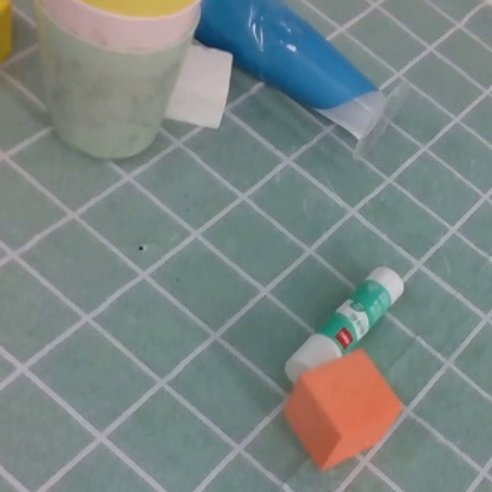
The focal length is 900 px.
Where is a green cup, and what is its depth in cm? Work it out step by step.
Location: (108, 96)
Endpoints: (43, 69), (169, 96)
Apparent size = √((169 − 43)² + (96 − 69)²) = 129 px
Actual size ≈ 6.3 cm
Depth = focal length × actual size / apparent size = 900 × 6.3 / 129 = 44.0 cm
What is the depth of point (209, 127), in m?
0.525
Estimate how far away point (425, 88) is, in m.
0.598
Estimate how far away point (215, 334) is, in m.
0.453
